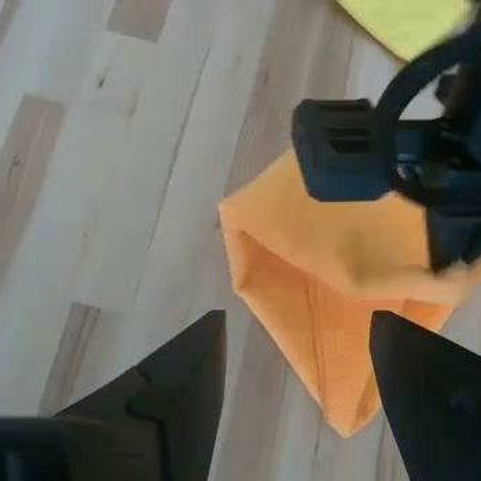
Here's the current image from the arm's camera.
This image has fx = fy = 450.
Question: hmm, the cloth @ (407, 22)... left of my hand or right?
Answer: Right

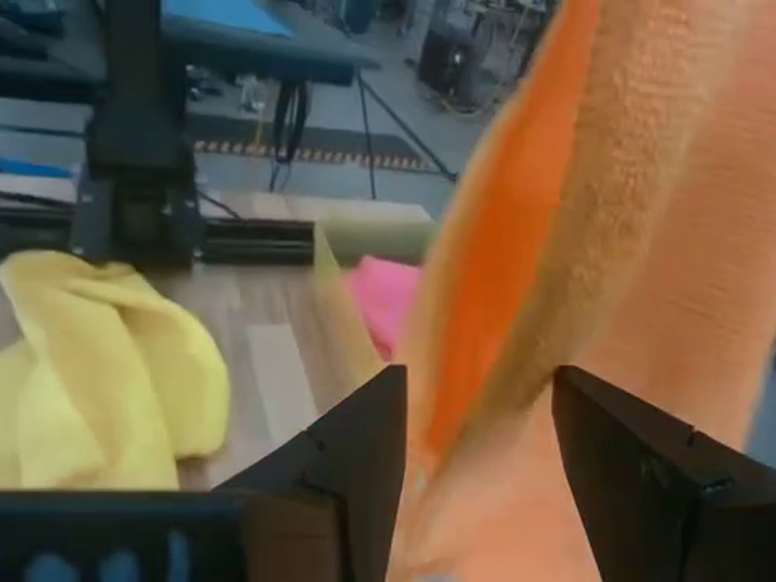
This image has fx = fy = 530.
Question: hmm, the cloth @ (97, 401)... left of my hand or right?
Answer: Left

